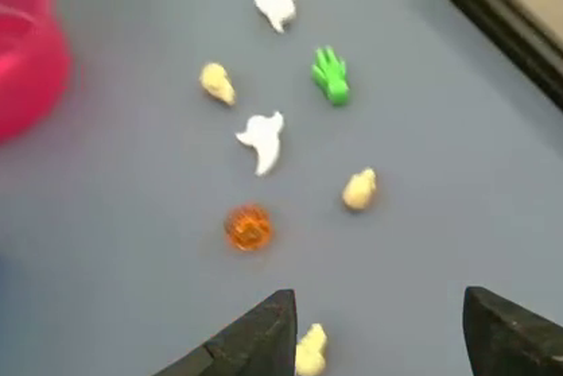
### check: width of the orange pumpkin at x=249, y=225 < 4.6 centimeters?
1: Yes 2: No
1

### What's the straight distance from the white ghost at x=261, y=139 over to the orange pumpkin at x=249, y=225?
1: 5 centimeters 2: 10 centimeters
1

